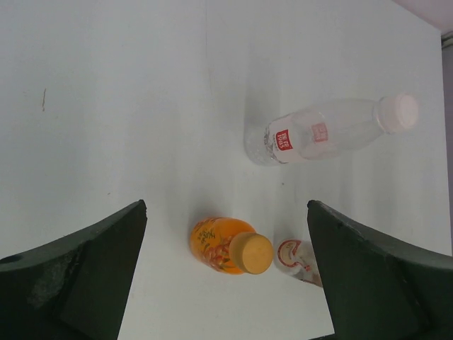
Would nudging the camera rightward bring the white cap seen at (398,113) closer to the middle of the view? Yes.
From the camera's view, which side of the white cap seen at (398,113) should I push, right or left, to slide it toward the bottle seen at (320,131)? Right.
